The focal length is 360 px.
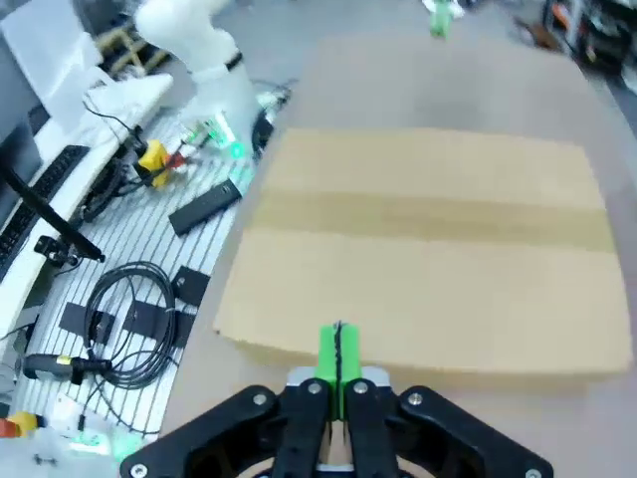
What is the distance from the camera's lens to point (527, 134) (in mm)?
467

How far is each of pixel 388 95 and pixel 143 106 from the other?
0.685 metres

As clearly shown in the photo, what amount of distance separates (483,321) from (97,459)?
560 mm

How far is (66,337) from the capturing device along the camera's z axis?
0.579 m

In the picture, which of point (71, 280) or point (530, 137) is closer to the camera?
point (530, 137)

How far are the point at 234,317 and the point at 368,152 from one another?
0.208 metres

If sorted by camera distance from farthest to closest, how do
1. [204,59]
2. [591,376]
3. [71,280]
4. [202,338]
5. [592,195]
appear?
[71,280], [204,59], [202,338], [592,195], [591,376]

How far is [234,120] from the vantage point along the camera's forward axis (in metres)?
0.717

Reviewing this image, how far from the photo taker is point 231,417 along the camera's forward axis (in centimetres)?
9.1

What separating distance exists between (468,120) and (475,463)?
532mm

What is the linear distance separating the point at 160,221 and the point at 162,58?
2.918 metres

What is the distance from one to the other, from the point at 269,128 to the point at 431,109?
14.22 inches

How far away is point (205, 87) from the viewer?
2.116 ft

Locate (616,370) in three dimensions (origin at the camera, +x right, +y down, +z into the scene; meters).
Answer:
(0.238, 0.098, 0.200)

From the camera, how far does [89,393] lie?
20.25 inches

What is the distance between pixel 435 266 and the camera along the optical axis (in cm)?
27.7

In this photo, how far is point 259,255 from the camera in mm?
305

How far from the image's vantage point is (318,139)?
1.231 ft

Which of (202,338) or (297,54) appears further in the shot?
(297,54)

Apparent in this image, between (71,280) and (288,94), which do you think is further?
(288,94)

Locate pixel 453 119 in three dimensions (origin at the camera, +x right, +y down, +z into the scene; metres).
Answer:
(0.209, -0.202, 0.505)

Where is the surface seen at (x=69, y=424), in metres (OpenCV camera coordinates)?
(-0.451, 0.316, 0.468)

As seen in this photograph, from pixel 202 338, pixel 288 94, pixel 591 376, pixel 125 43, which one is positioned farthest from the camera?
pixel 125 43
